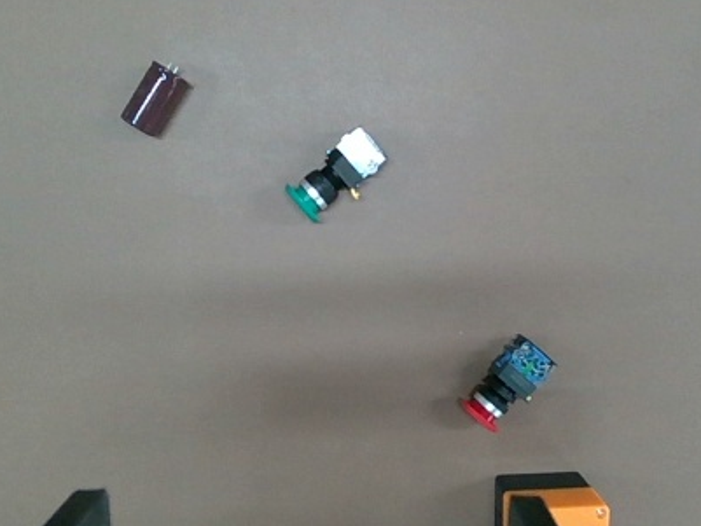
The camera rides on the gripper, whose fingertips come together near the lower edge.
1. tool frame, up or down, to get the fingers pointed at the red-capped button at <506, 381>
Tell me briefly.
Move down.
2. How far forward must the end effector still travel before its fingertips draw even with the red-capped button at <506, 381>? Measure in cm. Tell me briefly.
That'd be 37.9 cm.
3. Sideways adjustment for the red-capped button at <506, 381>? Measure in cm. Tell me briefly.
Roughly 13.4 cm right for the red-capped button at <506, 381>.
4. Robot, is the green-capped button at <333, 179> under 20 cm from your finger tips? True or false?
false
